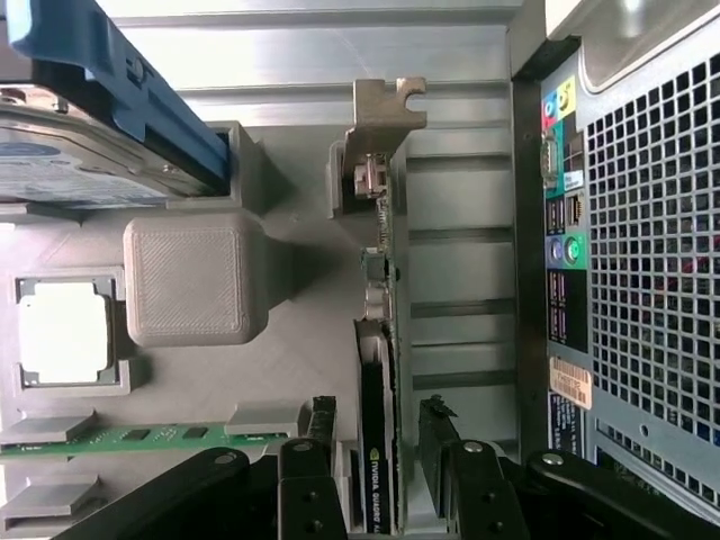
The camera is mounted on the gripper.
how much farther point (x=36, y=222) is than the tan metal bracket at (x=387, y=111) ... 10.8cm.
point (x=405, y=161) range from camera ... 23.4cm.
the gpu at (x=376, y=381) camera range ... 16.1cm.
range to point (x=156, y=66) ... 23.8cm.
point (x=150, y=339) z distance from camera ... 9.5cm.
